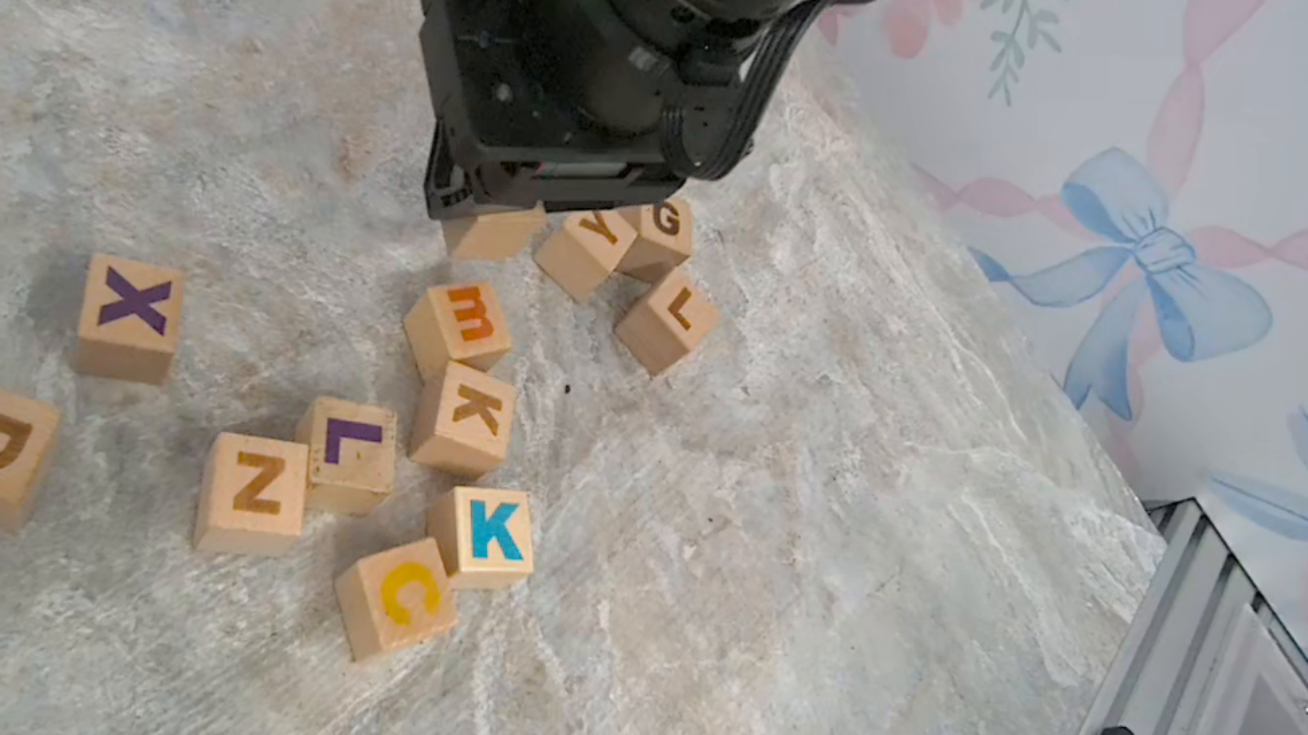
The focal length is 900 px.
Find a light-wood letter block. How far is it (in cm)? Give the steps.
Pixel: (256, 471)
Edges: (201, 488), (304, 504)
Apparent span = √((304 − 201)² + (504 − 488)²) = 104 px
Physical span ≈ 3.2 cm
Distance = focal length × physical span / apparent span = 900 × 3.2 / 104 = 27.7 cm
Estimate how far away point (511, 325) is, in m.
0.402
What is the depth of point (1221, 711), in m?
0.542
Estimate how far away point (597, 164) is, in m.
0.273
